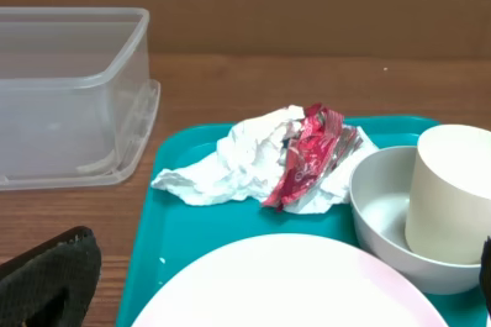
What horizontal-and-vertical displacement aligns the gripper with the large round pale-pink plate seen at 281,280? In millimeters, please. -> 7 mm to the left, 149 mm down
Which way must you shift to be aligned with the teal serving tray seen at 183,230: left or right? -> left
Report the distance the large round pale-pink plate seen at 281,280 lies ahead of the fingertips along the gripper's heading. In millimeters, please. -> 118 mm
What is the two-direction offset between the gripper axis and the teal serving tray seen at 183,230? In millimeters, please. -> 85 mm to the left, 149 mm down
